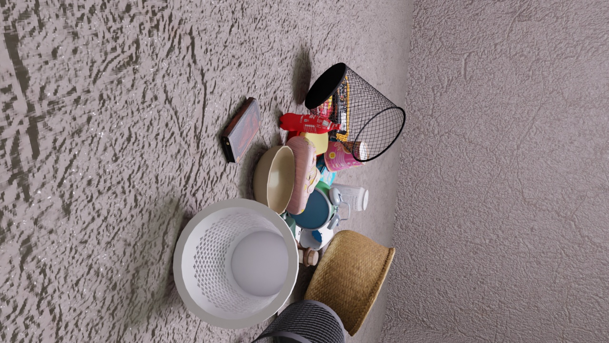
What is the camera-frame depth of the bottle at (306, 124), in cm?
98.8
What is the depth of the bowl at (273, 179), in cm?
94.0
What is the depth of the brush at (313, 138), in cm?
112.7
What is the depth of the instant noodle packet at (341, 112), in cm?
139.3
